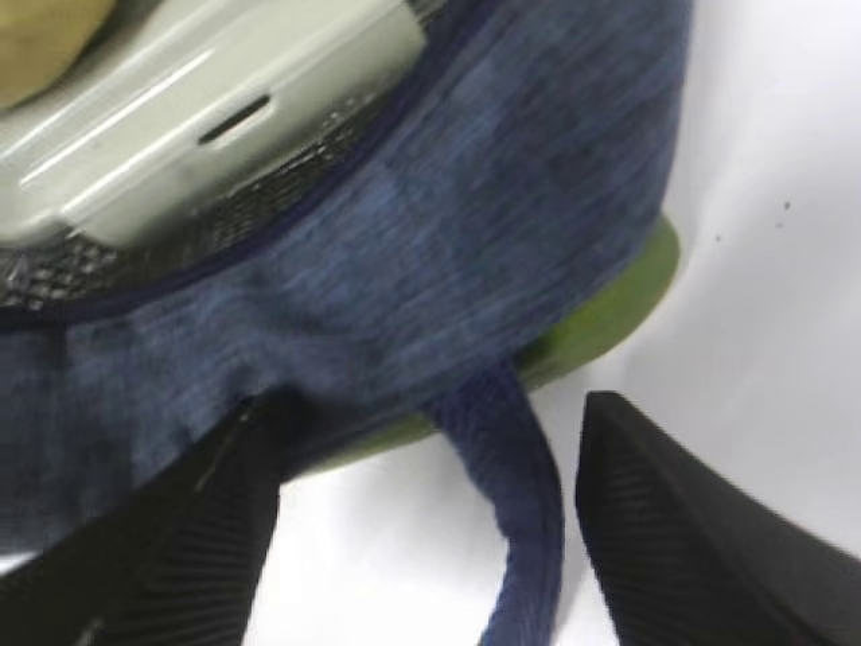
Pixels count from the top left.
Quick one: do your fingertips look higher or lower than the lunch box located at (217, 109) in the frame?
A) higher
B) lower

B) lower

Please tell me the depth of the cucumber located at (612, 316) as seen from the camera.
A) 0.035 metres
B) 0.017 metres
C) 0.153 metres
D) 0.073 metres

C) 0.153 metres

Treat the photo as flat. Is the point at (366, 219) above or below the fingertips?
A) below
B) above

B) above

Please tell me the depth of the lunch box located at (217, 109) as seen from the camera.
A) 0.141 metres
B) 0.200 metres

A) 0.141 metres

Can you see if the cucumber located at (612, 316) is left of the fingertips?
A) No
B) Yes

A) No

